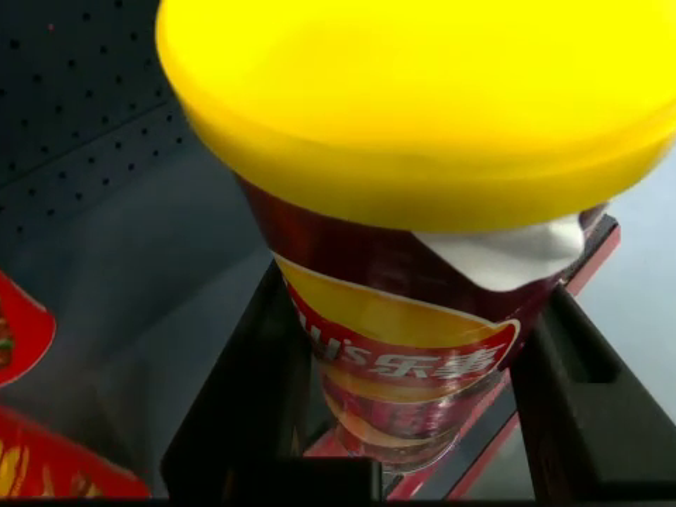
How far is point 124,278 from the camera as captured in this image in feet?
1.18

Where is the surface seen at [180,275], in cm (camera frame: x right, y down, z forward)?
(-11.9, 1.7, 35.5)

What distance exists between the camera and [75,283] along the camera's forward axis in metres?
0.36

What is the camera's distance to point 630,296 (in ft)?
4.61

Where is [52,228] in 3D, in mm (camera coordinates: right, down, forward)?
(-244, -21, 407)

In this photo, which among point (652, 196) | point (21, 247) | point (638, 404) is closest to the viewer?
point (638, 404)

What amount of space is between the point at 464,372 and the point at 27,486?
0.539 feet

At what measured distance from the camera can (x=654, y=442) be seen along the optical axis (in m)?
0.06

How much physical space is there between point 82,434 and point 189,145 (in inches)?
10.76

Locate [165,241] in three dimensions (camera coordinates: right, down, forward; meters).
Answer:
(-0.139, -0.009, 0.380)

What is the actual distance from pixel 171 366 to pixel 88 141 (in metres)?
0.21

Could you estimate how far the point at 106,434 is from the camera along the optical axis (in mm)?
282

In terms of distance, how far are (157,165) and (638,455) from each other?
450mm

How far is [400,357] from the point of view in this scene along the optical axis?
7.4 centimetres

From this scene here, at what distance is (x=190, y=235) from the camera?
1.250ft

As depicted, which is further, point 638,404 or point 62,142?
point 62,142

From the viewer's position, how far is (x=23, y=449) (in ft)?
0.55

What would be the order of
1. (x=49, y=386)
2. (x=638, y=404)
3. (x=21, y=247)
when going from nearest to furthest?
(x=638, y=404) < (x=49, y=386) < (x=21, y=247)

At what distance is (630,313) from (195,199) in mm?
1469

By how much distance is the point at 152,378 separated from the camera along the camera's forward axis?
30.3 cm

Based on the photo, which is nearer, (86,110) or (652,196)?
(86,110)

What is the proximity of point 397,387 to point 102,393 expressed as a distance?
0.28 metres

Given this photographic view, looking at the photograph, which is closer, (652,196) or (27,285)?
(27,285)
